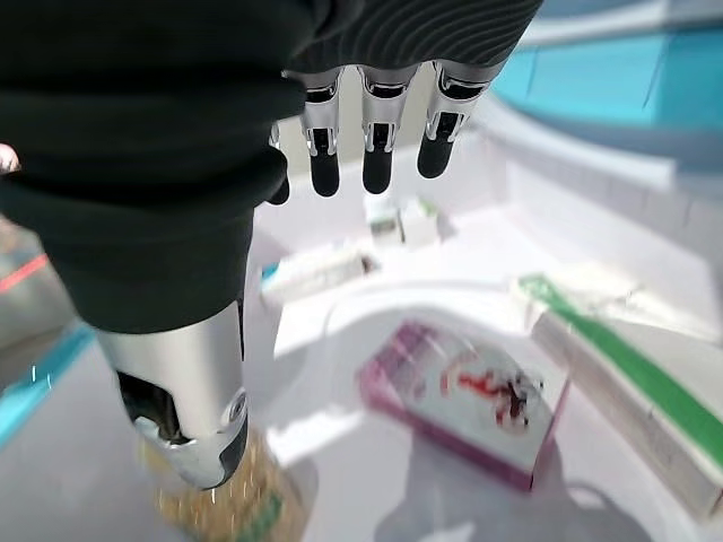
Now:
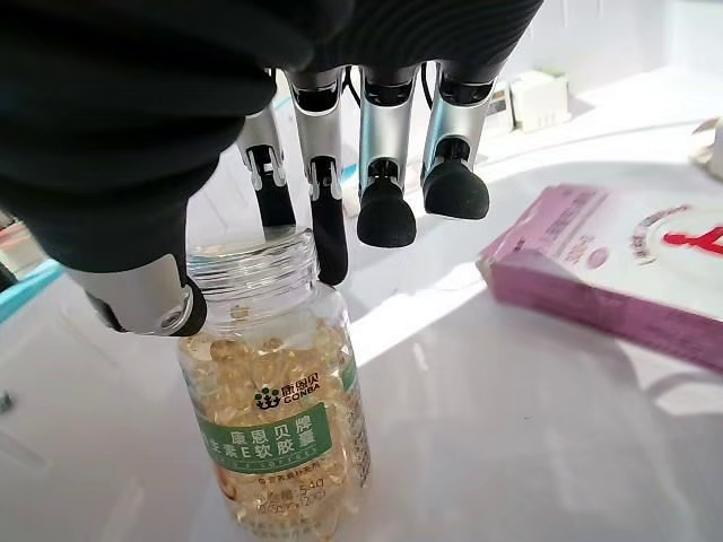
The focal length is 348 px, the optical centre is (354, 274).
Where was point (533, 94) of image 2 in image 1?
[414, 220]
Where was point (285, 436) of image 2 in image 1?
out of view
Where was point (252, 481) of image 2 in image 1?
out of view
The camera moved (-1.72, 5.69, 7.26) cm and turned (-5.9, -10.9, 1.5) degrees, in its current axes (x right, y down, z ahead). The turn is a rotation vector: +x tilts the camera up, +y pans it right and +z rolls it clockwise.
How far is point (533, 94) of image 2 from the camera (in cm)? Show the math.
In image 1: (414, 220)
Lens distortion: small
With the camera's turn undone = (414, 220) rotated by (5.9, 10.9, -1.5) degrees = (486, 176)
Shift in y = 176 − 94 = 82 px
Pixels from centre = 176 − 274 = -98 px
Depth = (focal length × move down − pixels from centre × move ahead) / shift = (348 × 5.69 − (-98) × 7.26) / 82 = (1980.12 − (-711.48)) / 82 = 2691.6 / 82 = 32.8 cm
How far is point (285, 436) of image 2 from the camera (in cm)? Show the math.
In image 1: out of view, so can't triangulate
Estimated depth ≈ 8.9 cm
